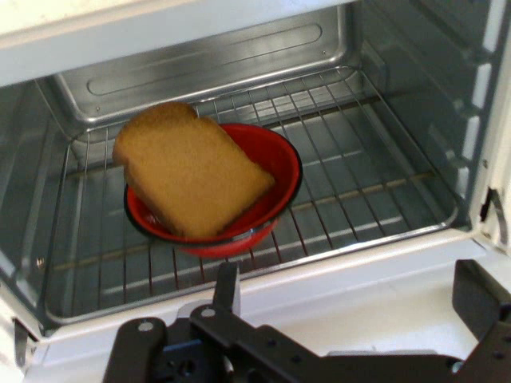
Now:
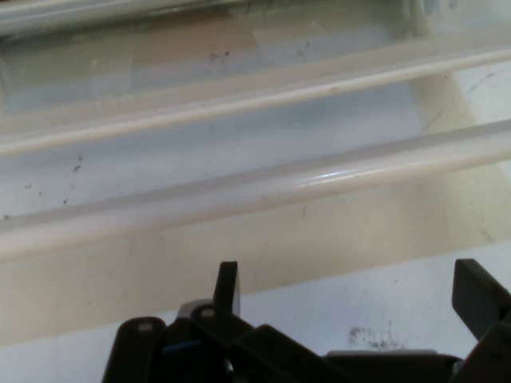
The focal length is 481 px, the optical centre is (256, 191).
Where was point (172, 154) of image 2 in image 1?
out of view
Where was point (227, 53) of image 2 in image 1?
hidden
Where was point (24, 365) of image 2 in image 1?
out of view
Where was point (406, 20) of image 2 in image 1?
hidden
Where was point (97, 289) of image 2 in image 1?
out of view
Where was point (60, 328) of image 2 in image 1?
out of view
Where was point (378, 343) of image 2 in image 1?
out of view
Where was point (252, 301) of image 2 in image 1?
out of view
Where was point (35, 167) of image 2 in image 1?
out of view
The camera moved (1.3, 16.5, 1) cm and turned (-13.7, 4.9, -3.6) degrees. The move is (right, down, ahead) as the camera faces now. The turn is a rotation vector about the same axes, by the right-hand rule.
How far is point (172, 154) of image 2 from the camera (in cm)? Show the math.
In image 1: out of view, so can't triangulate
Depth ≈ 36.8 cm
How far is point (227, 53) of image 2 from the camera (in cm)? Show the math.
In image 1: hidden, so can't triangulate
Depth ≈ 42.8 cm
